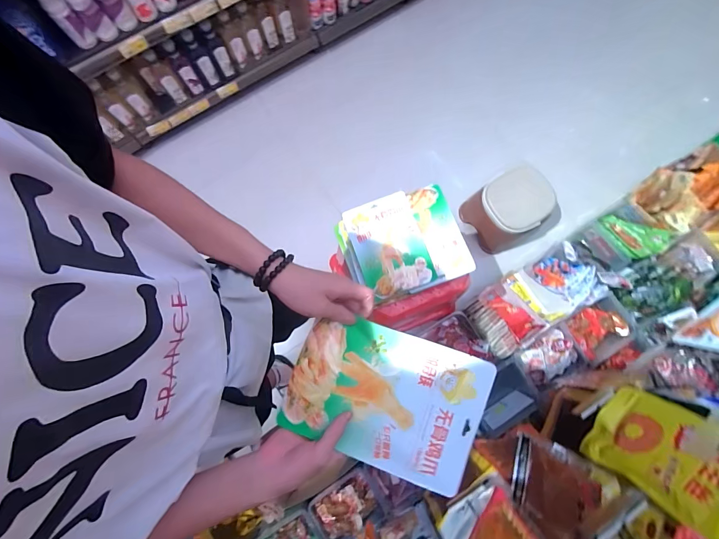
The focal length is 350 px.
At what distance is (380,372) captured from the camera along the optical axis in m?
0.44

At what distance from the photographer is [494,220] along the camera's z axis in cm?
137.0

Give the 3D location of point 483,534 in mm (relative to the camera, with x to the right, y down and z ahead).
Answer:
(219, 468, 616)

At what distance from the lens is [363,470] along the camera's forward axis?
3.562 ft

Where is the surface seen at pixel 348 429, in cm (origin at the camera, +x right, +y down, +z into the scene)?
(-1.3, 19.8, 43.0)

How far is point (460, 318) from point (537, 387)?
33.1cm

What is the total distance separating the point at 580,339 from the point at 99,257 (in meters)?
1.32

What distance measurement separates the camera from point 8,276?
0.17 metres

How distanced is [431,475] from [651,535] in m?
0.33

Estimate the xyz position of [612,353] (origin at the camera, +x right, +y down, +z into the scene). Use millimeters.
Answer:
(818, 272, 1129)

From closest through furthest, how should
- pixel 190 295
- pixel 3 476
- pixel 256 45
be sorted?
pixel 3 476, pixel 190 295, pixel 256 45

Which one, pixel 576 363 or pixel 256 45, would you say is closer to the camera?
pixel 576 363

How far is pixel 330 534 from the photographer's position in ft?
3.47

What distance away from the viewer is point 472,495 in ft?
2.21

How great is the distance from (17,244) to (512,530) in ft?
2.48

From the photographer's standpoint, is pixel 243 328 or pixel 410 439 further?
pixel 243 328

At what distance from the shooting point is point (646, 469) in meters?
0.58

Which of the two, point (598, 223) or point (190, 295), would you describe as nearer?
point (190, 295)

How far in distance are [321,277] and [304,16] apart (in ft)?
5.14

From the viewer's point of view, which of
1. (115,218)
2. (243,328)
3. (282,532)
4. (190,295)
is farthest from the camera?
(282,532)

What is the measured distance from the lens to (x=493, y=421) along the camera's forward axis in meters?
1.14

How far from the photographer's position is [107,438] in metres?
0.26

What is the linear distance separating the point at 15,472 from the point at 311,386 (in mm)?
281
